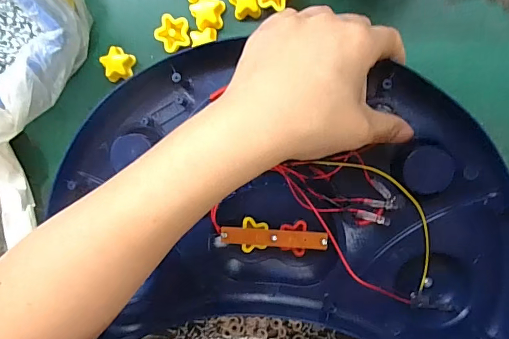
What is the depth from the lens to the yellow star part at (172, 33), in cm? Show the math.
Edges: (169, 13), (169, 53)
Actual span across the view ≈ 3.1 cm
Span in pixels = 53 - 13 = 40 px
Focal length ≈ 400 px
Depth = focal length × actual span / span in pixels = 400 × 3.1 / 40 = 31.0 cm
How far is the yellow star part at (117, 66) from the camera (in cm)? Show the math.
Edges: (99, 60), (136, 60)
Actual span across the view ≈ 3.0 cm
Span in pixels = 136 - 99 = 37 px
Depth = focal length × actual span / span in pixels = 400 × 3.0 / 37 = 32.4 cm
